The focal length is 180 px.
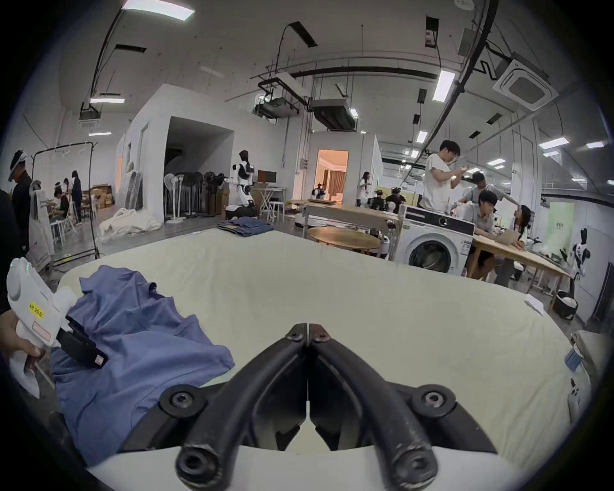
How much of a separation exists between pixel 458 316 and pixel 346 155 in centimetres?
661.4

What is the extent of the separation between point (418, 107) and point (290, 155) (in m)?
5.677

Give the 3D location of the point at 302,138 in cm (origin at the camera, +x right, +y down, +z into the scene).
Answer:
(-16.0, -369.1, 559.9)

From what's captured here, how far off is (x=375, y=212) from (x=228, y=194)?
429.1 cm

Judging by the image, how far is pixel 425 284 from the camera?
0.606 m

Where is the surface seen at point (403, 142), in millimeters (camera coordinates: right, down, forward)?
(4288, -4610, 6544)

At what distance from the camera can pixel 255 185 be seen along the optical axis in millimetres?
4869

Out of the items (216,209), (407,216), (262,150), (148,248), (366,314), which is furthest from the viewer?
(262,150)

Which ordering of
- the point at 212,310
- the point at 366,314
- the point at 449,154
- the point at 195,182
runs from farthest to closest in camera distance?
the point at 195,182, the point at 449,154, the point at 366,314, the point at 212,310

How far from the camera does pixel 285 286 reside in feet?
1.657

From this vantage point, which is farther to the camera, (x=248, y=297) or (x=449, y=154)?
(x=449, y=154)

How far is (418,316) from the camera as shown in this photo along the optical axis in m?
0.409

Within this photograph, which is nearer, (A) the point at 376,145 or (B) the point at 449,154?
(B) the point at 449,154

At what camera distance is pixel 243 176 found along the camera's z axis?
346.5cm

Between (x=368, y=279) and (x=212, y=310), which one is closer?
(x=212, y=310)

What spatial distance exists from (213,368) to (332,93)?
823.9cm

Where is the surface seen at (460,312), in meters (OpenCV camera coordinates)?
(0.483, 0.212, 0.414)

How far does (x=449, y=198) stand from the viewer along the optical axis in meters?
1.380

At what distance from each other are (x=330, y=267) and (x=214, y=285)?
0.415 meters

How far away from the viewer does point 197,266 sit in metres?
0.524

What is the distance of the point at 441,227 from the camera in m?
1.061

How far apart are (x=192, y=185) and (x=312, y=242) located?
4067mm

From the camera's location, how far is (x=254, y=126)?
4.604m
